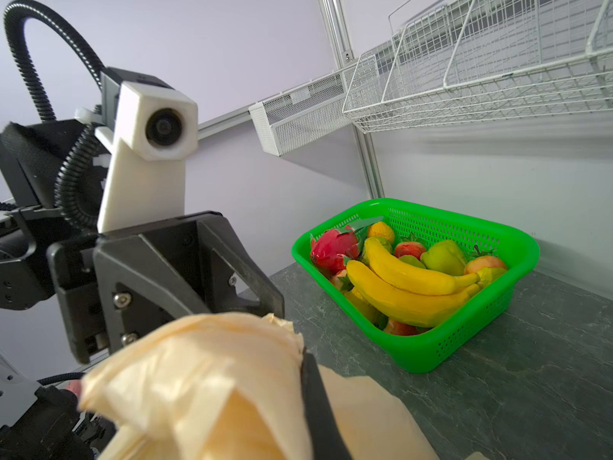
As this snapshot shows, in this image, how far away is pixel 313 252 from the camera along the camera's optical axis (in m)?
0.530

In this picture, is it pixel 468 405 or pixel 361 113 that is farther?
pixel 361 113

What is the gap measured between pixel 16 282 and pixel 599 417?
0.525m

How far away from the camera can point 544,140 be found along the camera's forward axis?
1.242 feet

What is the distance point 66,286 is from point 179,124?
3.76 inches

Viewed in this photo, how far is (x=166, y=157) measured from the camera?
0.443 ft

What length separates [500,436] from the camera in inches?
11.04

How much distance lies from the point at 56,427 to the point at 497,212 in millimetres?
740

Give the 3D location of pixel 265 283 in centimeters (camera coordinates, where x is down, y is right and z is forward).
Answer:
(2.6, -2.2, 13.4)

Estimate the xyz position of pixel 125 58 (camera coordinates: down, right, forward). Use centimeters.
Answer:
(-32.6, -36.8, 49.8)

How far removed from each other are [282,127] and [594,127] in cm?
44.5

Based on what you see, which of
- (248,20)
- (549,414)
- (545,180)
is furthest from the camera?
(248,20)

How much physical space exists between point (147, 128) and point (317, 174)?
0.622 metres

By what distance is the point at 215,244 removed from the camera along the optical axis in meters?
0.153

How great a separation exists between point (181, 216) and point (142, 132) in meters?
0.057

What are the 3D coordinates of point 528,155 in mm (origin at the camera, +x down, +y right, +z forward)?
(-108, 337, 404)

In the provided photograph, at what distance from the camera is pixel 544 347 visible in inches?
13.21

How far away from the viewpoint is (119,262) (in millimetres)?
114

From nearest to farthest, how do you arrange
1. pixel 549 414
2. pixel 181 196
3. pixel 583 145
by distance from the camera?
pixel 181 196 → pixel 549 414 → pixel 583 145

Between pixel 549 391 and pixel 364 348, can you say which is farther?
pixel 364 348

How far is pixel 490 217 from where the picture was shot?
0.501 metres

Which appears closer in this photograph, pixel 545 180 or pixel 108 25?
pixel 545 180

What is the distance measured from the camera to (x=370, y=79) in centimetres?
54.3
